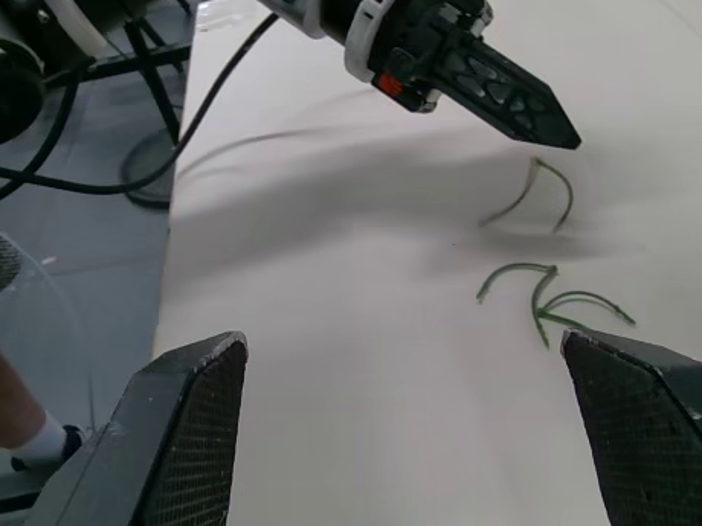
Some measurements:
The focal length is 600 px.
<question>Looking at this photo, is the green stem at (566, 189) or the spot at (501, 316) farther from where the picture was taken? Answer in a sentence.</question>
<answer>For the green stem at (566, 189) versus the spot at (501, 316), the deeper object is the green stem at (566, 189).</answer>
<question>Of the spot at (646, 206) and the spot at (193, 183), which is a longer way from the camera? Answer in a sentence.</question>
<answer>Out of the spot at (646, 206) and the spot at (193, 183), the one further from the camera is the spot at (193, 183).</answer>
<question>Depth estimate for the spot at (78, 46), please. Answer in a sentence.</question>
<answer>The spot at (78, 46) is at a depth of 281 mm.</answer>
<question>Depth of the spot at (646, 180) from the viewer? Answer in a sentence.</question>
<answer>The depth of the spot at (646, 180) is 341 mm.</answer>
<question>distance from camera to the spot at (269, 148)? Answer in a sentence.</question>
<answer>Relative to the camera, the spot at (269, 148) sits at a depth of 416 mm.</answer>
